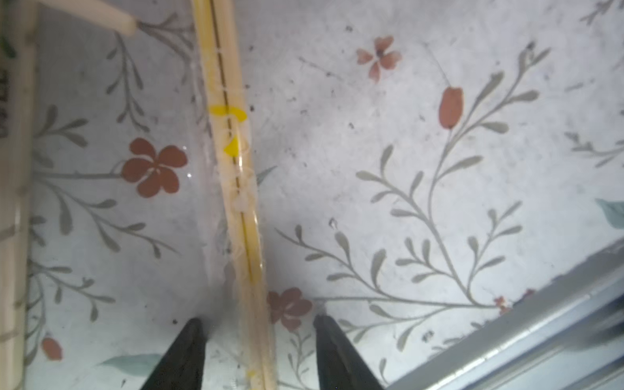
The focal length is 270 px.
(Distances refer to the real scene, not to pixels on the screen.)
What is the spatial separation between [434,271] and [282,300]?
53 mm

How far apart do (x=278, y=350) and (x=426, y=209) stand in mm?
70

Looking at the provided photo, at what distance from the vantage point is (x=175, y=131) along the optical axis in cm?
6.9

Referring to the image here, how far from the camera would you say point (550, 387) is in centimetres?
13.0

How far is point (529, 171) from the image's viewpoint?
0.095m

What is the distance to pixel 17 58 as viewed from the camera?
55 mm

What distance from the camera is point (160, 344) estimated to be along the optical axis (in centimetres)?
9.1

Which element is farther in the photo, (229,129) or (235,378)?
(235,378)

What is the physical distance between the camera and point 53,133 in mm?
63

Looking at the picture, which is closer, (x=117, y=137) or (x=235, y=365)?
(x=117, y=137)

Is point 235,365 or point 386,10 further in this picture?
point 235,365

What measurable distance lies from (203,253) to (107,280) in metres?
0.032

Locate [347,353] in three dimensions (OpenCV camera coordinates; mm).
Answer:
(9, 41, 80)

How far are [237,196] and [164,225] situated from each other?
0.080 ft

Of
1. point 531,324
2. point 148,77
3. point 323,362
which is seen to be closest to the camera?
point 148,77

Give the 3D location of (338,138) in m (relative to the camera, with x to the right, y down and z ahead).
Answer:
(0.007, -0.016, 0.079)

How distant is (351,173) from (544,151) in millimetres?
59

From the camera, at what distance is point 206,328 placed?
9.2cm

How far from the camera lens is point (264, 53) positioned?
68mm

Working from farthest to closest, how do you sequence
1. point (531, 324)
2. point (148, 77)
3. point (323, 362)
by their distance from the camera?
point (531, 324) > point (323, 362) > point (148, 77)

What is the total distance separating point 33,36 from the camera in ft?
0.177

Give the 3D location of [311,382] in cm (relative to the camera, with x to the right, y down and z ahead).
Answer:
(-0.1, 6.8, 10.9)

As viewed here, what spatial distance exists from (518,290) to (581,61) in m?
0.071
